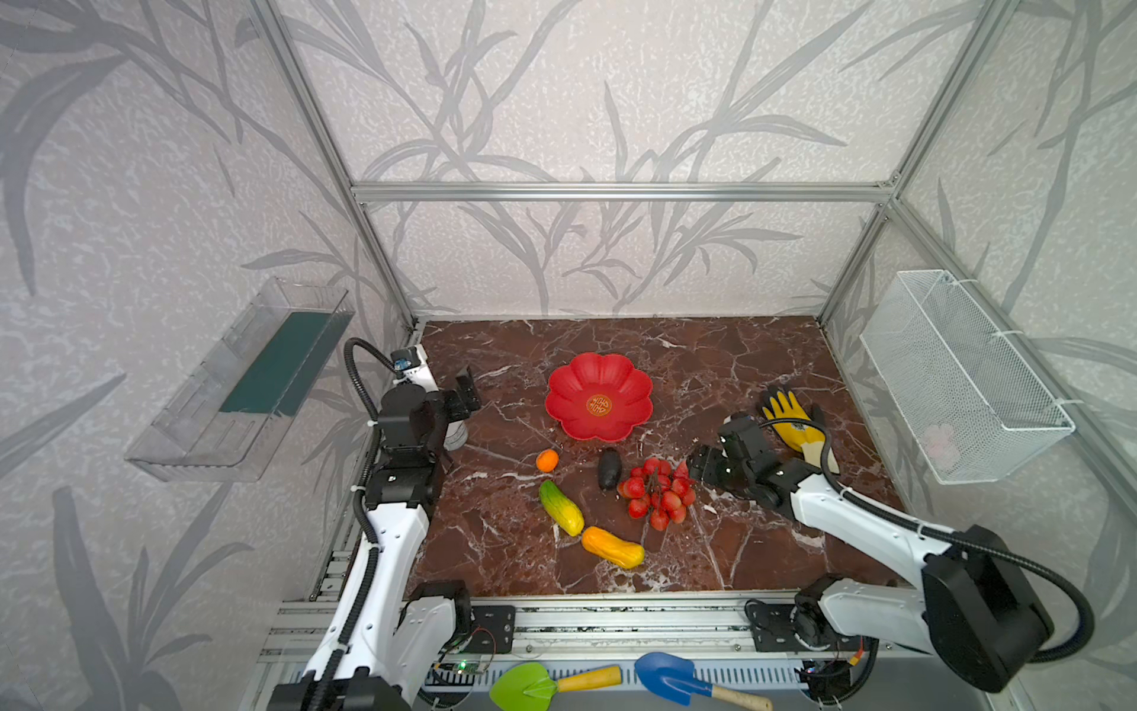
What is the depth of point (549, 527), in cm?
87.2
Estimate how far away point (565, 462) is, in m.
0.963
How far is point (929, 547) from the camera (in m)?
0.457
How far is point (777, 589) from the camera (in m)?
0.802
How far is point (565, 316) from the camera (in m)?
1.269
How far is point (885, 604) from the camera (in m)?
0.542
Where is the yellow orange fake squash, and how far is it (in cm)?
(628, 553), 80.0 cm
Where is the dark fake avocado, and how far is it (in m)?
(610, 461), 0.926 m
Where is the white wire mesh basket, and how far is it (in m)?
(976, 400), 0.642 m
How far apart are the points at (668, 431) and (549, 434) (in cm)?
27.6
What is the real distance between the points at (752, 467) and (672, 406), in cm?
39.5
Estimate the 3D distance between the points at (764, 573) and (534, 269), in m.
0.867
